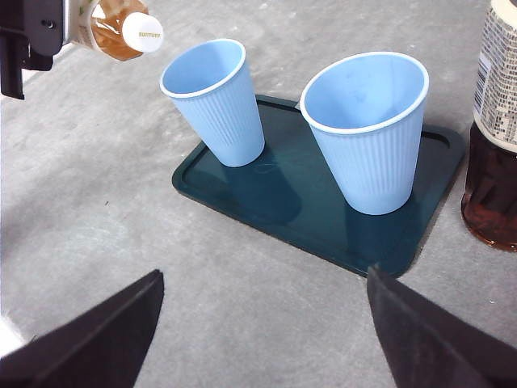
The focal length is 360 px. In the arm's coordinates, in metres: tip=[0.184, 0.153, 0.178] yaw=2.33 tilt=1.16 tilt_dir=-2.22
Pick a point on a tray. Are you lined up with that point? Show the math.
Tray: at (286, 194)
Spot straight below the gripper: below the picture
Gap right in the picture: about -0.032 m
Gap up in the picture: about 0.175 m
Picture right, in the arm's axes = (cos(yaw), sin(yaw)) = (cos(2.33), sin(2.33)) = (-0.688, 0.725)
Picture up, in the arm's axes = (-sin(yaw), cos(yaw)) = (-0.725, -0.688)
Move = gap right * picture right + gap up * picture up = -0.032 * (-0.688, 0.725) + 0.175 * (-0.725, -0.688) = (-0.105, -0.144) m
Goal = tip + move = (0.184, 0.153) + (-0.105, -0.144) = (0.079, 0.009) m
Length of the move = sqrt((-0.105)^2 + (-0.144)^2) = 0.178 m
Lined up (within 0.02 m)? 0.178 >= 0.02, so no
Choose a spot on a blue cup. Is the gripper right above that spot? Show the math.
Blue cup: at (363, 104)
Spot straight below the gripper: below the picture
Gap right in the picture: about 0.053 m
Gap up in the picture: about 0.185 m
Picture right, in the arm's axes = (cos(yaw), sin(yaw)) = (cos(2.33), sin(2.33)) = (-0.688, 0.725)
Picture up, in the arm's axes = (-sin(yaw), cos(yaw)) = (-0.725, -0.688)
Move = gap right * picture right + gap up * picture up = 0.053 * (-0.688, 0.725) + 0.185 * (-0.725, -0.688) = (-0.171, -0.089) m
Goal = tip + move = (0.184, 0.153) + (-0.171, -0.089) = (0.013, 0.064) m
Length of the move = sqrt((-0.171)^2 + (-0.089)^2) = 0.193 m
Lined up (within 0.02 m)? 0.193 >= 0.02, so no
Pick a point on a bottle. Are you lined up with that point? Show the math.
Bottle: at (119, 28)
Spot straight below the gripper: below the picture
Gap right in the picture: about -0.115 m
Gap up in the picture: about 0.229 m
Picture right, in the arm's axes = (cos(yaw), sin(yaw)) = (cos(2.33), sin(2.33)) = (-0.688, 0.725)
Picture up, in the arm's axes = (-sin(yaw), cos(yaw)) = (-0.725, -0.688)
Move = gap right * picture right + gap up * picture up = -0.115 * (-0.688, 0.725) + 0.229 * (-0.725, -0.688) = (-0.087, -0.241) m
Goal = tip + move = (0.184, 0.153) + (-0.087, -0.241) = (0.097, -0.088) m
Length of the move = sqrt((-0.087)^2 + (-0.241)^2) = 0.256 m
Lined up (within 0.02 m)? 0.256 >= 0.02, so no
